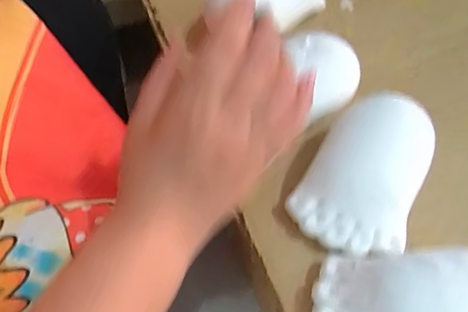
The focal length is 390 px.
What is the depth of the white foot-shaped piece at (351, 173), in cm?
27.9
